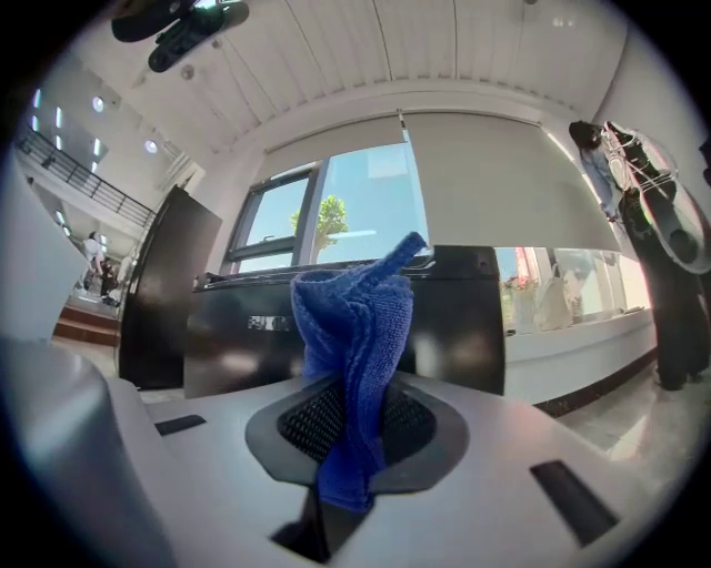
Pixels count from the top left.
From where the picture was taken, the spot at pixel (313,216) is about 1.256 metres away.
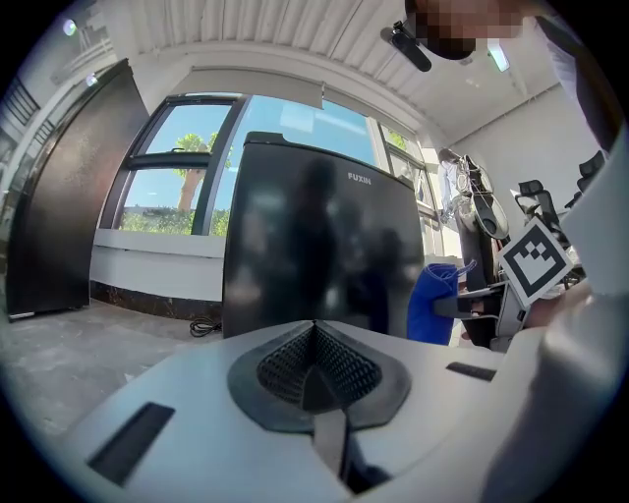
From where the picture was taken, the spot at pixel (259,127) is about 1.092 metres away.
